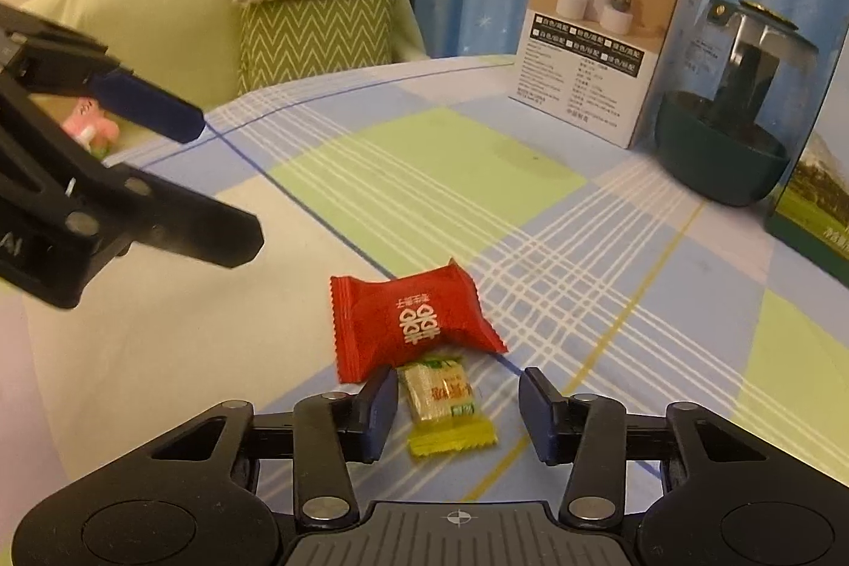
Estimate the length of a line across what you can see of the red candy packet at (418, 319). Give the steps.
Actual size ≈ 6.1 cm
Edges: (333, 332), (482, 310)
Size in the image = sqrt((482 - 333)^2 + (332 - 310)^2) = 151 px
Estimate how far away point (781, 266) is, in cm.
27.4
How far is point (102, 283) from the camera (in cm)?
17.9
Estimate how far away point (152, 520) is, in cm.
4.6
